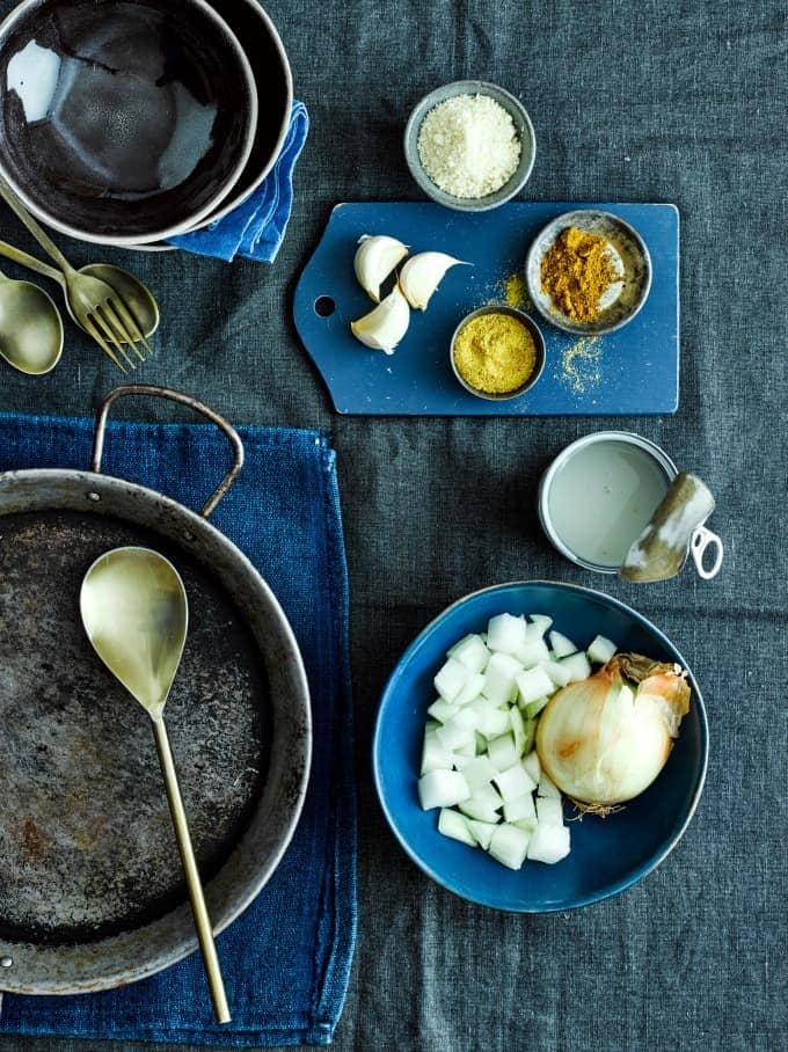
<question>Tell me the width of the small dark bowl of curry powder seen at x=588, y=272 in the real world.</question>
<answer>7.1 cm</answer>
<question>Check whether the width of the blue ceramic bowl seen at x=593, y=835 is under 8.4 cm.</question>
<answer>no</answer>
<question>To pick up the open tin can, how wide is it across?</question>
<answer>7.9 cm</answer>
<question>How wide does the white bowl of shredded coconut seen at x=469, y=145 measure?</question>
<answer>7.3 cm</answer>
